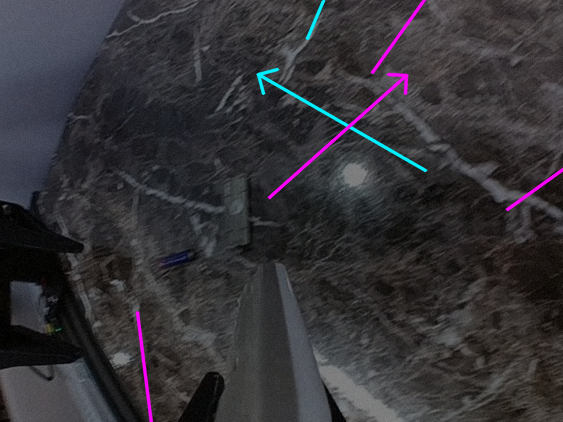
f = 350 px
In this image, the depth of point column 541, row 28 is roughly 6 in.
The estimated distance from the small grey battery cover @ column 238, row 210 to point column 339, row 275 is 4 in.
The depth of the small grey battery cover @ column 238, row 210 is 11 in.
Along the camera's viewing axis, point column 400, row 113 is 8 in out.
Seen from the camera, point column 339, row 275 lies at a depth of 9 in.
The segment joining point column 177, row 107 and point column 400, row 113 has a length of 9 in.
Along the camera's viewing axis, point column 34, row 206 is 24 in out.
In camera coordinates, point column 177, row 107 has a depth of 14 in.
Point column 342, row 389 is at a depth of 8 in.
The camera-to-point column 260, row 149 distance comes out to 11 in.
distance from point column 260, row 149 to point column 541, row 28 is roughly 9 in
